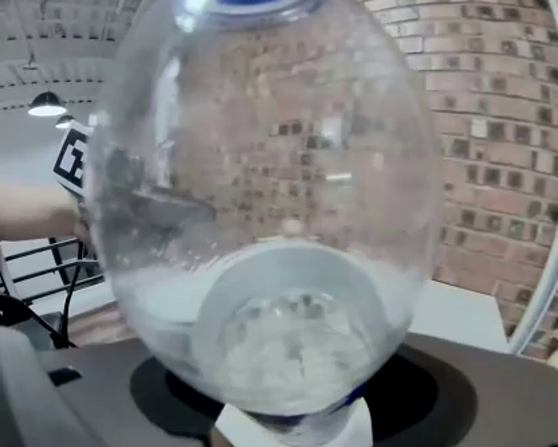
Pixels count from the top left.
The point at (x=454, y=145) has a depth from the camera of 39 cm.
The point at (x=467, y=199) has a depth from the camera of 40 cm.
The point at (x=466, y=106) has a depth from the camera of 35 cm.
The point at (x=450, y=177) has a depth from the camera of 42 cm.
The point at (x=480, y=308) has a depth from the camera of 36 cm.
The point at (x=476, y=144) has a depth from the camera of 35 cm.
The point at (x=455, y=246) lies at roughly 44 cm from the camera.
The distance separating the point at (x=466, y=106) and the point at (x=450, y=177) is roughly 20 cm.
